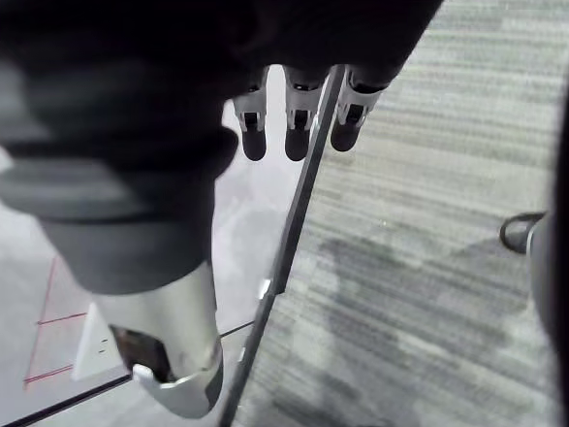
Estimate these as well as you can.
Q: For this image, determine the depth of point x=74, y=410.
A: about 0.271 metres
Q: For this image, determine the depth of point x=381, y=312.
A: about 0.589 metres
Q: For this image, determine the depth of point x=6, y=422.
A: about 0.220 metres
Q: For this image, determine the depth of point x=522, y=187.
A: about 0.508 metres
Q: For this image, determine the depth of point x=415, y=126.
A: about 0.591 metres
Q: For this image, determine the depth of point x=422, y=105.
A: about 0.588 metres
